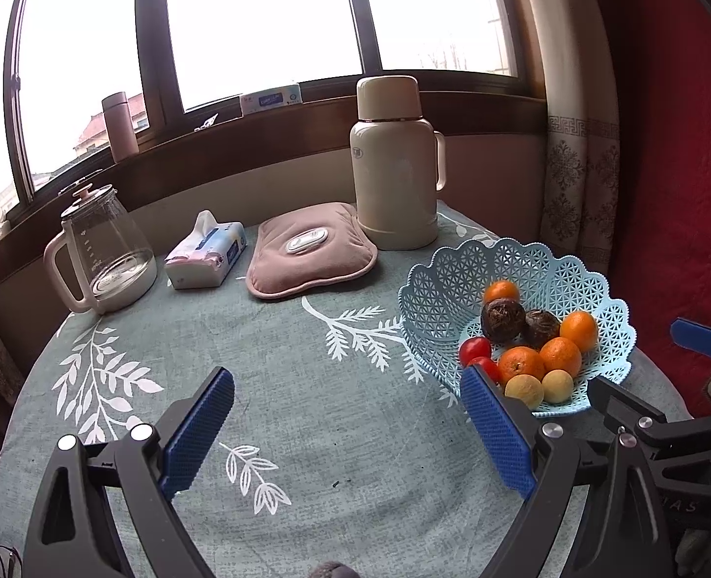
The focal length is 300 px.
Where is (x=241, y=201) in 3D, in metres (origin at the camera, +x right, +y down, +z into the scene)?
(-0.242, -0.187, 0.595)

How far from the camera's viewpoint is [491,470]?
16.5cm

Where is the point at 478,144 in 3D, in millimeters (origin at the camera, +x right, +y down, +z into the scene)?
(327, -378, 684)

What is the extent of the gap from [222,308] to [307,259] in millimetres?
124

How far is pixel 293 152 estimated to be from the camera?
579 millimetres

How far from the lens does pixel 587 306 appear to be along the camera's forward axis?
0.238m

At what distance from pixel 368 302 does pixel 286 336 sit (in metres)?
0.097

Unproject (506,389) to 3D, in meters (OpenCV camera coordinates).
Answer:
(0.106, 0.070, 0.185)

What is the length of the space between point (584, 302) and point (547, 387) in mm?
125

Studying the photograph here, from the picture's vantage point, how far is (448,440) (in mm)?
193

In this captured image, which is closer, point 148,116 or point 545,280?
point 545,280

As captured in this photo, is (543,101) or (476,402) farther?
(543,101)

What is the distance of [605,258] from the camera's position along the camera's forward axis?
72.6 centimetres

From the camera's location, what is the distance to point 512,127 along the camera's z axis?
67.7 centimetres

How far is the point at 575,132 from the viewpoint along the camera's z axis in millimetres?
590

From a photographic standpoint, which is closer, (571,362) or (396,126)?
(571,362)

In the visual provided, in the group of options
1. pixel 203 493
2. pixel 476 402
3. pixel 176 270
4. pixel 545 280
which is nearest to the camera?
pixel 476 402

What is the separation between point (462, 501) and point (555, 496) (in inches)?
5.72

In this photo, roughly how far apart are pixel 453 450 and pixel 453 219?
15.93 inches

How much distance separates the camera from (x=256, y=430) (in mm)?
218

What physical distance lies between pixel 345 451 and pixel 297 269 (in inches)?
8.96

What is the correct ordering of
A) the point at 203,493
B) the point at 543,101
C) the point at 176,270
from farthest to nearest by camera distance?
the point at 543,101
the point at 176,270
the point at 203,493

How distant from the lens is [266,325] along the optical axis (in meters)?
0.321
